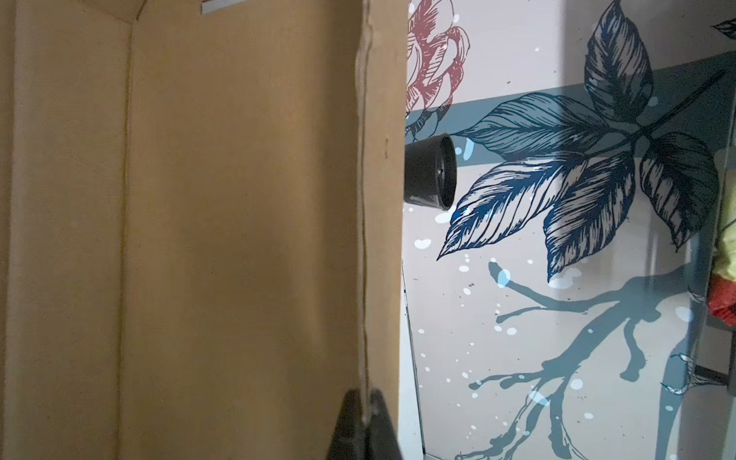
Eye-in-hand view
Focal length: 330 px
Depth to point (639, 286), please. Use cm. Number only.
43.3
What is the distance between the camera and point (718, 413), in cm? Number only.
43.4
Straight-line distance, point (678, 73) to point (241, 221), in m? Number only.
0.468
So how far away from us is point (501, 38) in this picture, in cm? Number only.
41.2
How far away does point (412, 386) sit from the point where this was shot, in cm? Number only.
58.1
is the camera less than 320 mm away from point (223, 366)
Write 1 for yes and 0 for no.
1
